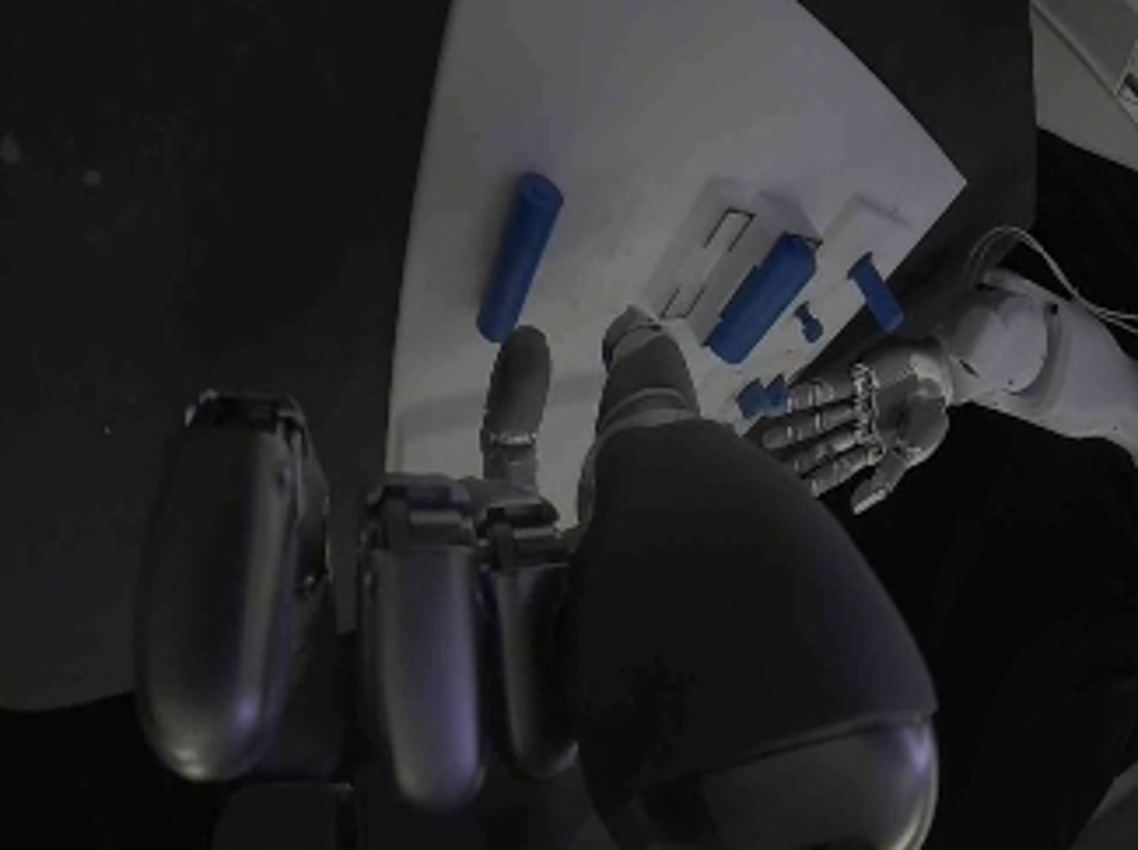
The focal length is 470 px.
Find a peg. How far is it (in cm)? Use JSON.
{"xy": [519, 253], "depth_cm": 13.1}
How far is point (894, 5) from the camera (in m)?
0.127
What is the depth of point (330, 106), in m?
0.092
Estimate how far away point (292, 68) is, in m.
0.080
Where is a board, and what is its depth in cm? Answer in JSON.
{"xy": [607, 12], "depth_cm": 9.9}
